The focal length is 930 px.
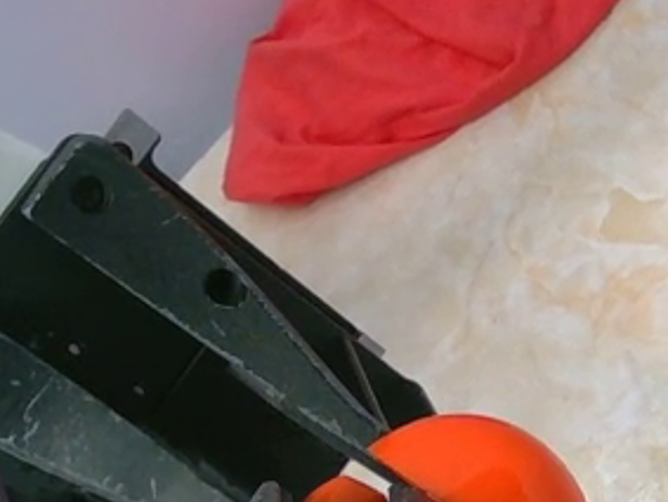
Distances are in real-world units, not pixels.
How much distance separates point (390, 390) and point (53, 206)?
82 millimetres

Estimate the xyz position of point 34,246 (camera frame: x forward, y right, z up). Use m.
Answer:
(0.197, -0.062, 0.001)

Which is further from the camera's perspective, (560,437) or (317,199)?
(317,199)

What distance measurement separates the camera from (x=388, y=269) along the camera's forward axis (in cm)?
53.3

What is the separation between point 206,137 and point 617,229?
16.46 inches

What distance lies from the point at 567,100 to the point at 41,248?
372mm

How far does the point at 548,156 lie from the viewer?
0.50 m

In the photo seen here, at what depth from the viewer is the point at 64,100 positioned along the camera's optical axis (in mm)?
723

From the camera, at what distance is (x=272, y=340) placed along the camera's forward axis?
0.18 m

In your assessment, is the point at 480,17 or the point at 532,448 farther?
the point at 480,17

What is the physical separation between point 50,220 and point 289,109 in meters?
0.44

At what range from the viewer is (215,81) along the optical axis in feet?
2.49

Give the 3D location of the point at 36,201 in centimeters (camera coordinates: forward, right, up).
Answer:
(18.8, -5.8, 0.9)

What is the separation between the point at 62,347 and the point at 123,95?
0.56 m

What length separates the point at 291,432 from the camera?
22.2 cm

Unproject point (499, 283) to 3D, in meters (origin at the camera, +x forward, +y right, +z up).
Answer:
(0.476, 0.085, -0.017)

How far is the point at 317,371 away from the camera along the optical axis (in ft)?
0.59

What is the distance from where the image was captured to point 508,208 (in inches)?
19.57

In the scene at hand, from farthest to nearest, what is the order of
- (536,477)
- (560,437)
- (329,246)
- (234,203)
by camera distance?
(234,203) > (329,246) > (560,437) > (536,477)

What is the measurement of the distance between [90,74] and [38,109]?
47 mm

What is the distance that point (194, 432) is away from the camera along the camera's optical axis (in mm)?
213

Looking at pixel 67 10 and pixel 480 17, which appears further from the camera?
pixel 67 10

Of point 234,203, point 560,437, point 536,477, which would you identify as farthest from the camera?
point 234,203
